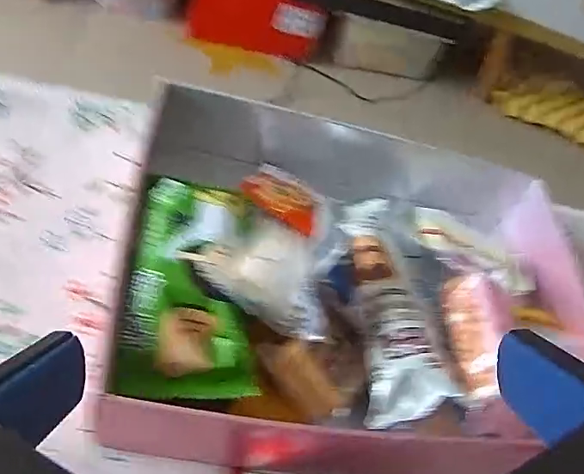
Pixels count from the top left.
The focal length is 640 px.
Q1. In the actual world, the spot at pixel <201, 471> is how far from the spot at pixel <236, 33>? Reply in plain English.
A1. Straight-line distance, the spot at pixel <201, 471> to the spot at pixel <236, 33>: 91.4 cm.

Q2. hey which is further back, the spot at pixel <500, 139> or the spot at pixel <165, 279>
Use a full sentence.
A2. Comparing the spot at pixel <500, 139> with the spot at pixel <165, 279>, the object at greater depth is the spot at pixel <500, 139>.

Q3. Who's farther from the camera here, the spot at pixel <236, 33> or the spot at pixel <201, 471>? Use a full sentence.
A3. Of the pair the spot at pixel <236, 33> and the spot at pixel <201, 471>, the one farther out is the spot at pixel <236, 33>.

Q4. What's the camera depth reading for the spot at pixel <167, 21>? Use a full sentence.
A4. Along the camera's viewing axis, the spot at pixel <167, 21> is 106.2 cm out.

